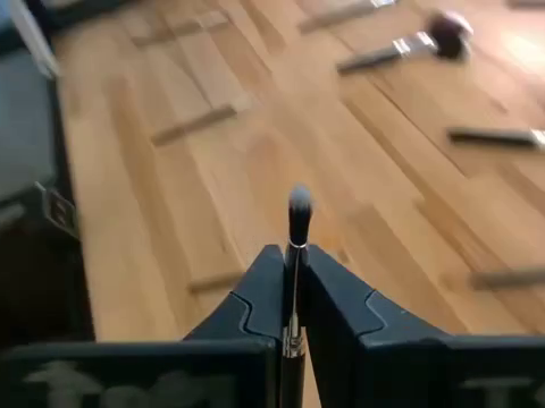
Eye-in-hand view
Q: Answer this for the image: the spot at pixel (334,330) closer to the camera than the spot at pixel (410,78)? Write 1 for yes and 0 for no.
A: 1
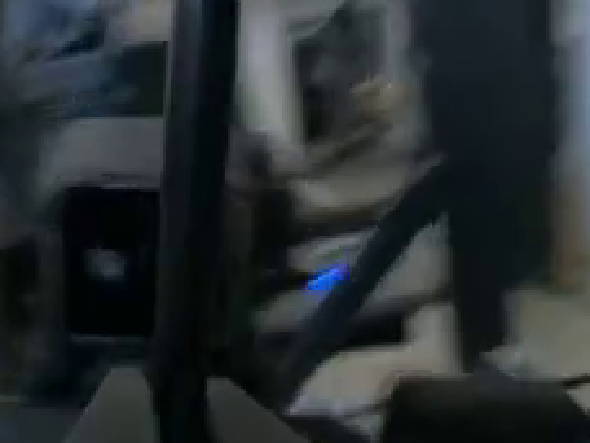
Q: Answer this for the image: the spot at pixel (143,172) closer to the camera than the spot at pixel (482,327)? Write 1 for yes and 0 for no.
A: 1
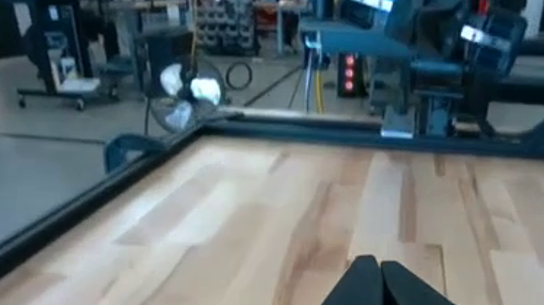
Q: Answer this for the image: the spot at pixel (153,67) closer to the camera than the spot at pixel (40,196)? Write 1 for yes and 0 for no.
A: 0
